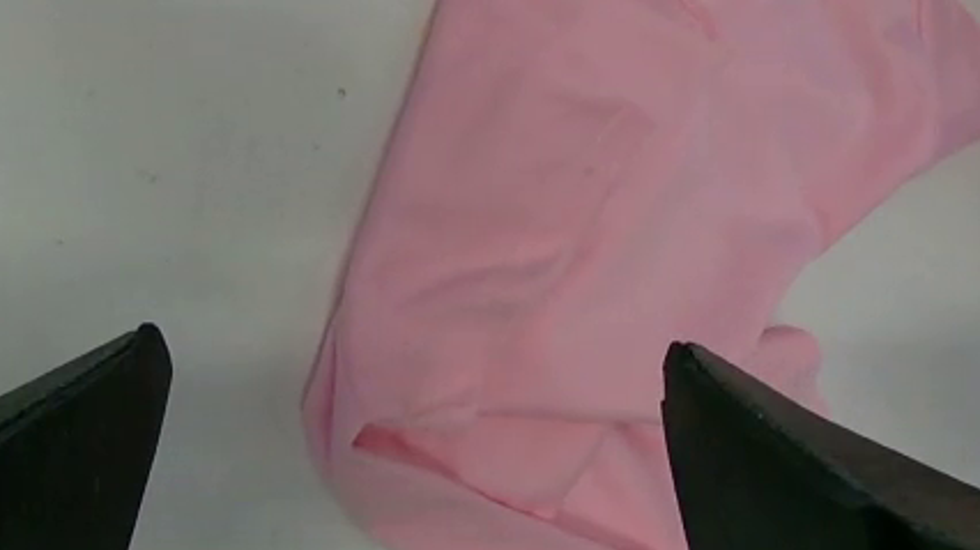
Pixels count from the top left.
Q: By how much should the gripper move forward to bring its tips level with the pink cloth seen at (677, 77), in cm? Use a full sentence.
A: The along-axis distance from the fingertips to the pink cloth seen at (677, 77) works out to 21.4cm.
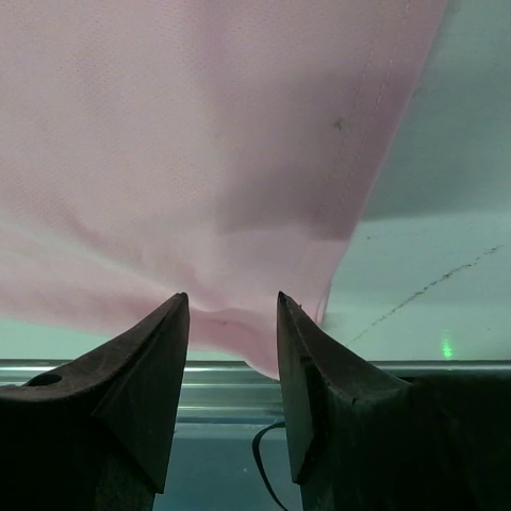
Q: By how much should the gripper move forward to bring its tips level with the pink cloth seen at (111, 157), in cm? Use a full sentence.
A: The along-axis distance from the fingertips to the pink cloth seen at (111, 157) works out to 4.6cm.
